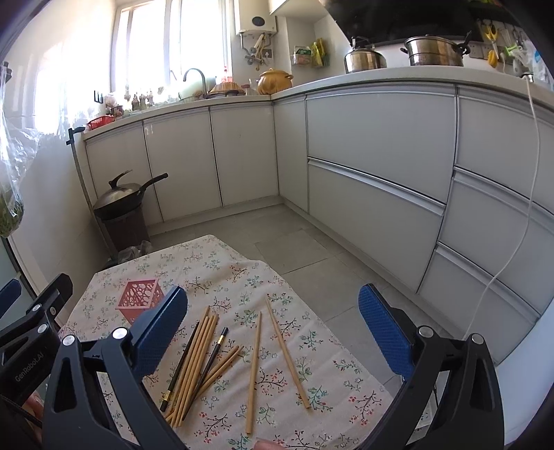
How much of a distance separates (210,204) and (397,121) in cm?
113.8

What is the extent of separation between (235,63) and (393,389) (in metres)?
2.194

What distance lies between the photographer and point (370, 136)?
2.025 ft

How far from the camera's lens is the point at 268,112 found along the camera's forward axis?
119.8 centimetres

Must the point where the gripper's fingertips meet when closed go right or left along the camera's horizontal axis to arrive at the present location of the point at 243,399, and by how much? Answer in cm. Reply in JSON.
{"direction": "left", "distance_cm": 4.5}

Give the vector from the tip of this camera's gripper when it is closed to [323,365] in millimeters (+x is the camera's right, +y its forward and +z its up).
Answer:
(78, 150, -179)

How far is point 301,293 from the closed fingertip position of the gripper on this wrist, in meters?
0.685

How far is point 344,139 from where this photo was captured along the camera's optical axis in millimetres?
740

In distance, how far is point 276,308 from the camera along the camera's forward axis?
0.400 m

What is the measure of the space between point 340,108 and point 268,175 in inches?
30.01

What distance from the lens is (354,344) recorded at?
21.73 inches

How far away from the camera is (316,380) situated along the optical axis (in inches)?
10.14

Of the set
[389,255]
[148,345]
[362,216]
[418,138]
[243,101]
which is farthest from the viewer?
[243,101]

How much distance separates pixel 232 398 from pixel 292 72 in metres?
1.831

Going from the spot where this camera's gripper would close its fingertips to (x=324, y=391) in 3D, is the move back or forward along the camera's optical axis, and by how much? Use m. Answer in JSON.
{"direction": "forward", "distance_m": 0.109}

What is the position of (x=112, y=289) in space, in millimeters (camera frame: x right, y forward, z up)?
(-435, 437, -164)

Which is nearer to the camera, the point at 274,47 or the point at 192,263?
the point at 192,263

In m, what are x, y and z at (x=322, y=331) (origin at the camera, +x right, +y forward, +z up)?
(0.088, 0.342, -0.184)

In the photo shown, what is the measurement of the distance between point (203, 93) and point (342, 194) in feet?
4.150

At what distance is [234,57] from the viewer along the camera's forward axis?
135.6cm

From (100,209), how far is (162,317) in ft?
3.366

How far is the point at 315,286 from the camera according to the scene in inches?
31.64

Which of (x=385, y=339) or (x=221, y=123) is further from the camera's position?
(x=221, y=123)

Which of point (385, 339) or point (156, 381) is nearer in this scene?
point (385, 339)

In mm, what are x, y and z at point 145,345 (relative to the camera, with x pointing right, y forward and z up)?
(-50, 63, -46)

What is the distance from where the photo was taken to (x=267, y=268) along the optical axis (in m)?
0.521

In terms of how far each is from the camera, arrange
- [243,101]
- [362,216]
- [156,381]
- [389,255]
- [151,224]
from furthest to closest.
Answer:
1. [151,224]
2. [243,101]
3. [362,216]
4. [389,255]
5. [156,381]
